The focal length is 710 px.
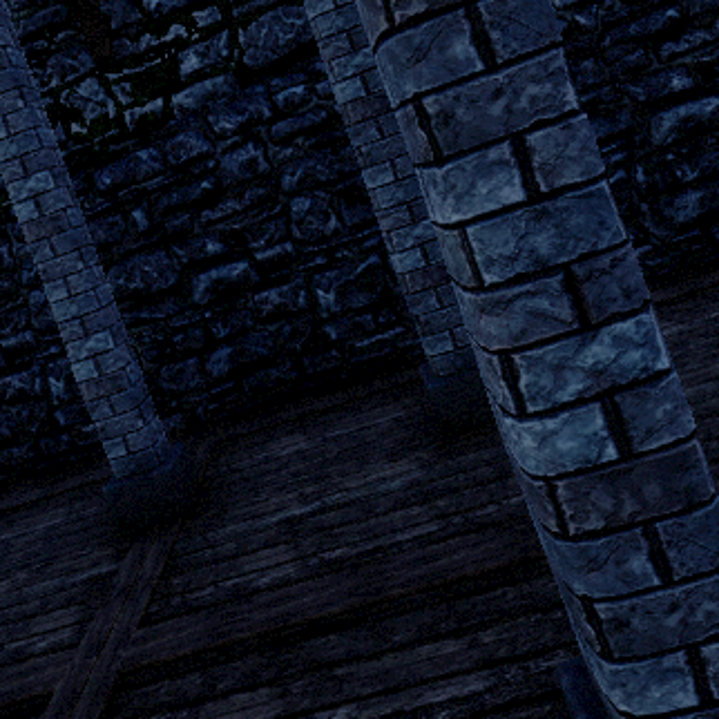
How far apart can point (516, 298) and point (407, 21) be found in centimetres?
66

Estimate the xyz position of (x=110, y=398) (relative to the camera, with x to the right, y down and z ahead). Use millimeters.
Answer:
(-1816, 266, 5091)

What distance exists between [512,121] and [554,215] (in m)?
0.23

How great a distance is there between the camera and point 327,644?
11.4 feet

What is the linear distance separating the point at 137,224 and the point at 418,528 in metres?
4.27

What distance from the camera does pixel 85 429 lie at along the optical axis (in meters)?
7.36

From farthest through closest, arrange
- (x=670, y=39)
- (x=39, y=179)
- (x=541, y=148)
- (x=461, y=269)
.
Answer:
(x=670, y=39)
(x=39, y=179)
(x=461, y=269)
(x=541, y=148)

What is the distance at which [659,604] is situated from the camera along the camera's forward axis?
1854 millimetres

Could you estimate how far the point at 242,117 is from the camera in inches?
267

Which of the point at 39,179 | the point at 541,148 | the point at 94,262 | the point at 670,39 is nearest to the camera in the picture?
the point at 541,148

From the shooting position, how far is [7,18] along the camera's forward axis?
15.0 feet

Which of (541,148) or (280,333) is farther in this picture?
(280,333)

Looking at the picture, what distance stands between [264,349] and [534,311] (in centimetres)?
562

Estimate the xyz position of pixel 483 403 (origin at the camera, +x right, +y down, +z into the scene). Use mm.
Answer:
(800, 246, 5129)

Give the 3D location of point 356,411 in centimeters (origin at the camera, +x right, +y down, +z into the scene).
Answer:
(-7, 40, 629)

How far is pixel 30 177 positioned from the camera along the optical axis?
15.3 feet

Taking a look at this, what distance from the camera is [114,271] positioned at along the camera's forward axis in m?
6.99

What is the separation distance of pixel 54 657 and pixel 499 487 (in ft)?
8.51

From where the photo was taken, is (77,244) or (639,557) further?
(77,244)

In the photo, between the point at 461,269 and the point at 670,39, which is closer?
the point at 461,269

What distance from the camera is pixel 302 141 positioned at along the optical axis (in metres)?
6.68

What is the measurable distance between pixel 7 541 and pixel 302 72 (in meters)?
5.09

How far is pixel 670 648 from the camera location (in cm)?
188
